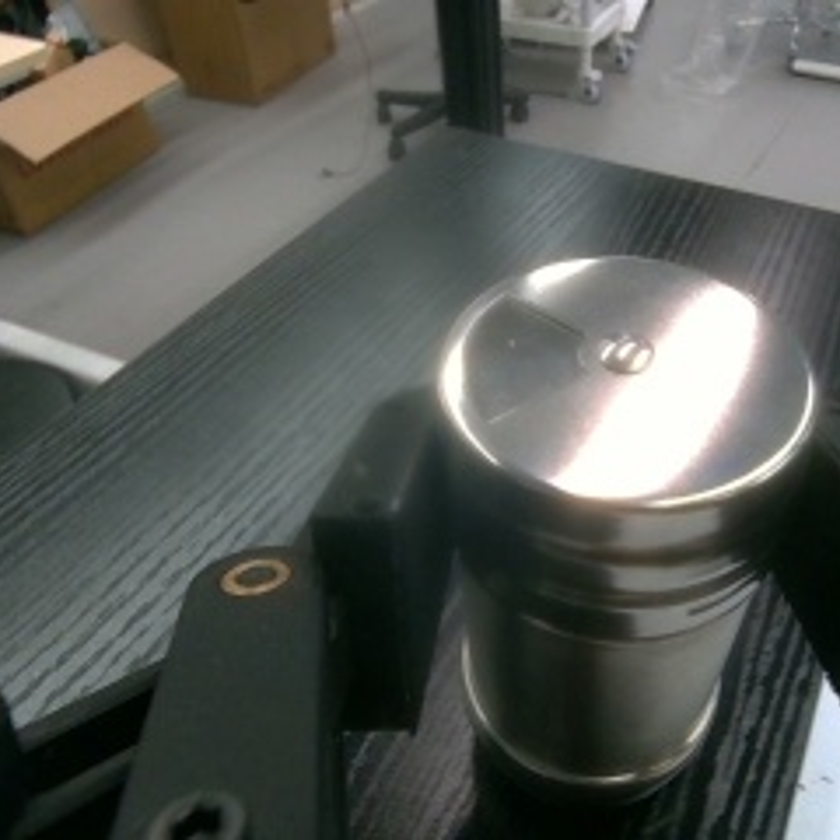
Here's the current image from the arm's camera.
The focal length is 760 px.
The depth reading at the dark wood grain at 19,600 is sixteen centimetres.
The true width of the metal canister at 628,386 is three centimetres.
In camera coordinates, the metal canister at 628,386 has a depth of seven centimetres.
